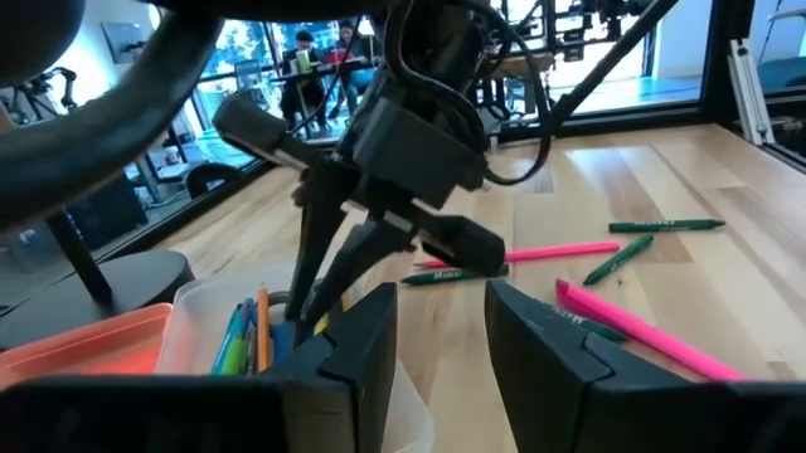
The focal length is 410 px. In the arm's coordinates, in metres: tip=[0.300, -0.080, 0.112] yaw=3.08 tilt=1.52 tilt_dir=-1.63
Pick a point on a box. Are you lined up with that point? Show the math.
Box: at (203, 320)
Where the gripper would land if lowered straight down: below the image
Offset right in the image ≈ -0.185 m
Offset up in the image ≈ 0.173 m
Image right, in the arm's axes = (cos(yaw), sin(yaw)) = (cos(3.08), sin(3.08)) = (-0.998, 0.062)
Image up, in the arm's axes = (-sin(yaw), cos(yaw)) = (-0.062, -0.998)
Move = offset right × image right + offset up × image up = -0.185 × (-0.998, 0.062) + 0.173 × (-0.062, -0.998) = (0.174, -0.184) m
Target = tip + move = (0.300, -0.080) + (0.174, -0.184) = (0.474, -0.264) m
Distance to move = √(0.174² + (-0.184)²) = 0.253 m
Lined up (within 0.02 m)? 0.253 ≥ 0.02, so no
